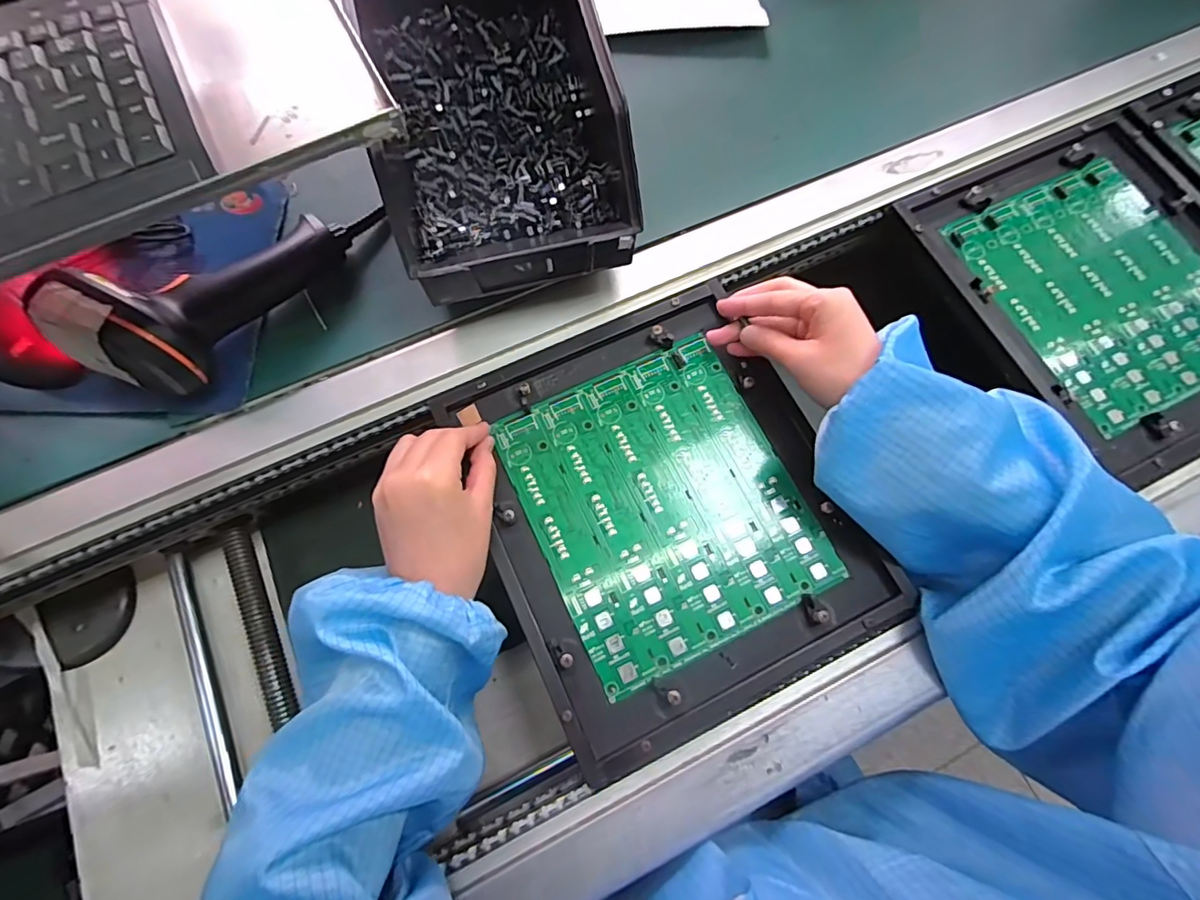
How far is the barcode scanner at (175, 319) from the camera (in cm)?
36.4
